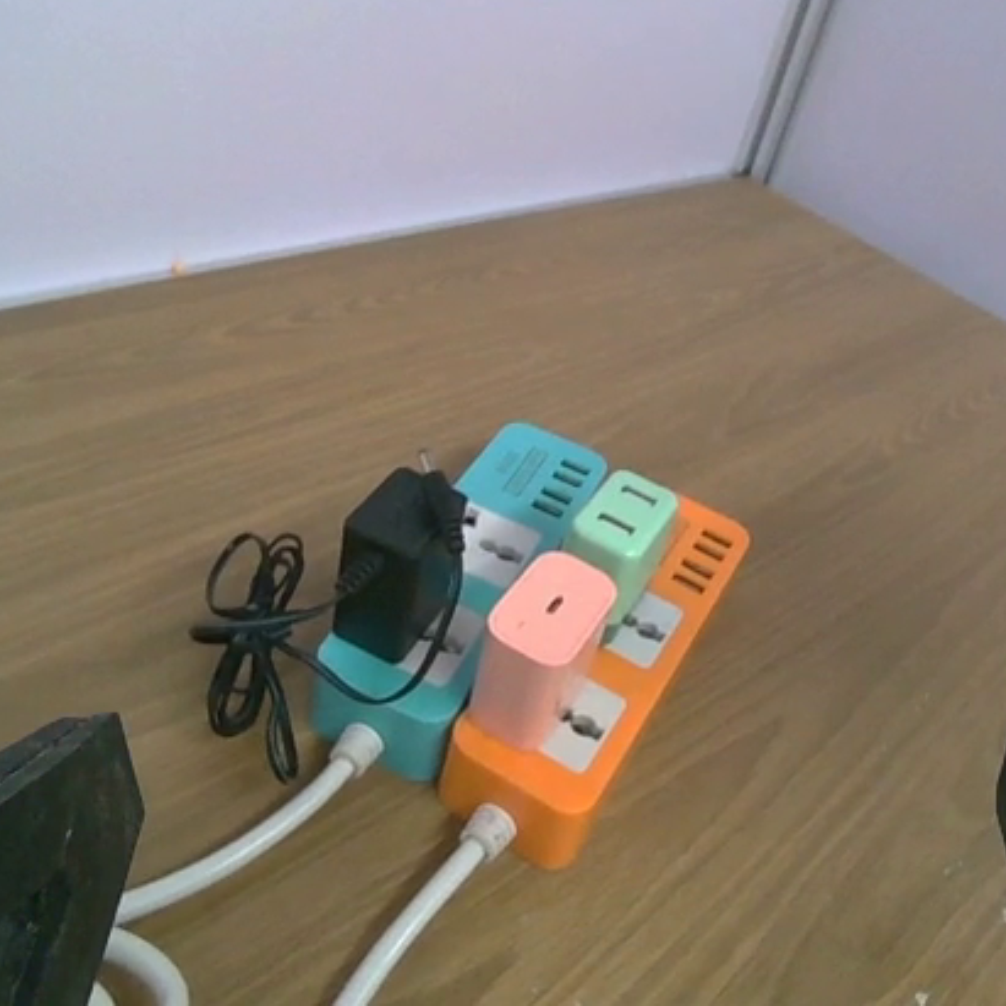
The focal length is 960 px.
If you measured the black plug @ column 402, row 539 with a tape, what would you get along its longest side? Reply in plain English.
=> A ruler laid along the black plug @ column 402, row 539 would read about 60 millimeters.
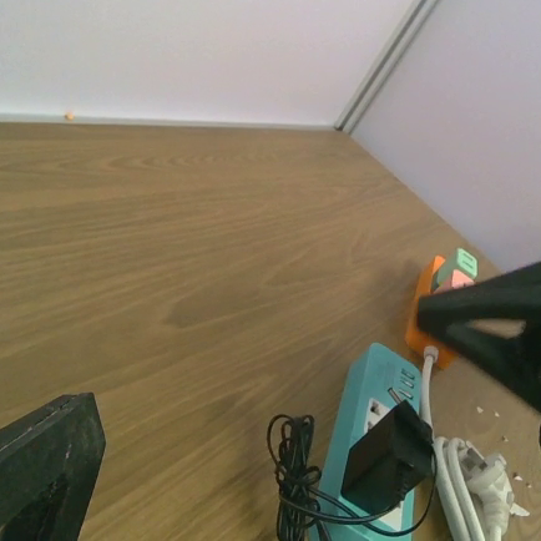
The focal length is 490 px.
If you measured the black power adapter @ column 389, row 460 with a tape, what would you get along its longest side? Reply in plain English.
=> A ruler laid along the black power adapter @ column 389, row 460 would read about 60 millimeters.
